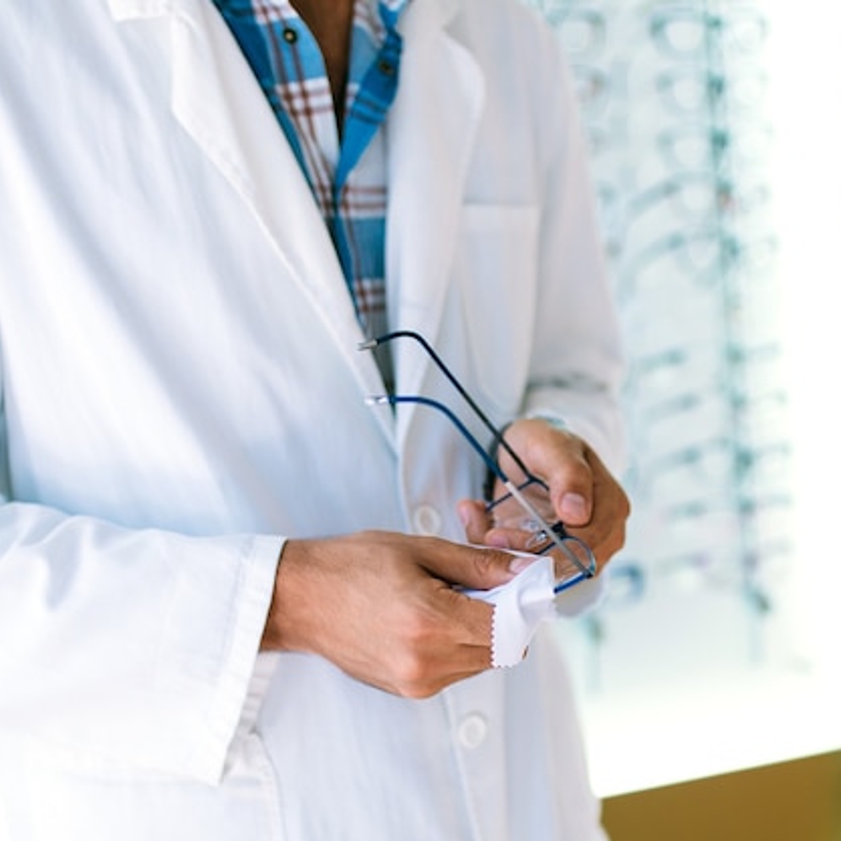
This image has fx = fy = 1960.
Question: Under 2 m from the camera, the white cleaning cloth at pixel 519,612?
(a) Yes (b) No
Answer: a

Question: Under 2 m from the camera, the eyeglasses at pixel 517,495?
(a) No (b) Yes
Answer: b

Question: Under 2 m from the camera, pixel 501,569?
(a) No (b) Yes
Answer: b

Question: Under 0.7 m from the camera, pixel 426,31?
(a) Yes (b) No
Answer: b

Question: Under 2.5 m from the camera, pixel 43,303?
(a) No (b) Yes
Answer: b

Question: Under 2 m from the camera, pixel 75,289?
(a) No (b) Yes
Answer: b

